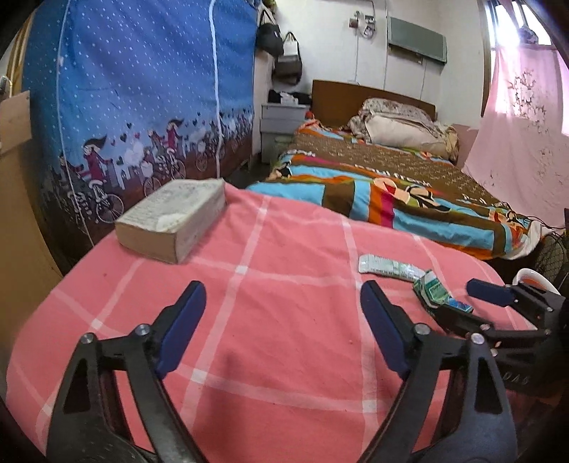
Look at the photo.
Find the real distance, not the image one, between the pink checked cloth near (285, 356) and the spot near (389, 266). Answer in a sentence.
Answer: The pink checked cloth near (285, 356) and the spot near (389, 266) sit about 5.2 inches from each other.
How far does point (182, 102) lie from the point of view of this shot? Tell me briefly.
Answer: The camera sees point (182, 102) at a depth of 27.3 inches.
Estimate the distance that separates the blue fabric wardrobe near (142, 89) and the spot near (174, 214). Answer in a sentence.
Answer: The distance separating the blue fabric wardrobe near (142, 89) and the spot near (174, 214) is roughly 24.0 inches.
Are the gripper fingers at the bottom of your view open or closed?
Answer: They are open.
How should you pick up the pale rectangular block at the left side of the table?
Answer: Grip it firmly across its narrower sides.
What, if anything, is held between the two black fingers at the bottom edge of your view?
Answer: There is nothing between those two fingers.
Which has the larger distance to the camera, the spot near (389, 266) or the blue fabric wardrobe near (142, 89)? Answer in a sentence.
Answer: Of the spot near (389, 266) and the blue fabric wardrobe near (142, 89), the more remote from the camera is the blue fabric wardrobe.
